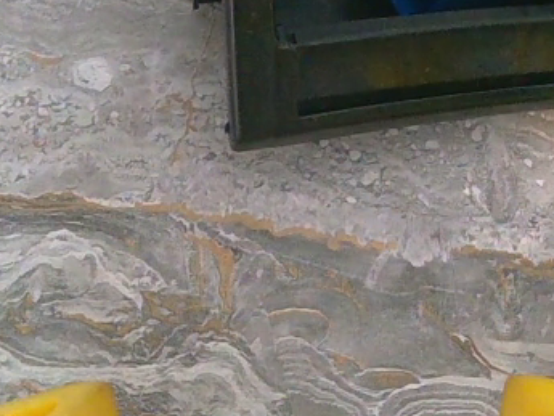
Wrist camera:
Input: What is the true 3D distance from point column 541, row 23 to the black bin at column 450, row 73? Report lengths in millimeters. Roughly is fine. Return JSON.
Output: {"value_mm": 25}
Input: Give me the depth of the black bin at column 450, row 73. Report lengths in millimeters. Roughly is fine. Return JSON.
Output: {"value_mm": 153}
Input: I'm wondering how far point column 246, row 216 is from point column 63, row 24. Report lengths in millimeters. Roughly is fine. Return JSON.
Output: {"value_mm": 75}
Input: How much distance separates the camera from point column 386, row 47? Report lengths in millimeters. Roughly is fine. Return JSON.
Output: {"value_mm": 143}
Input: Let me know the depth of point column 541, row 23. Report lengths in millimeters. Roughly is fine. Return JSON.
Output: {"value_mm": 150}
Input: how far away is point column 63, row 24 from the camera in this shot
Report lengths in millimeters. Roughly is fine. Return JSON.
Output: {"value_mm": 177}
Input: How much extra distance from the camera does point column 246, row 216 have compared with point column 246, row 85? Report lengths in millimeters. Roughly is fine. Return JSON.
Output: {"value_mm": 37}
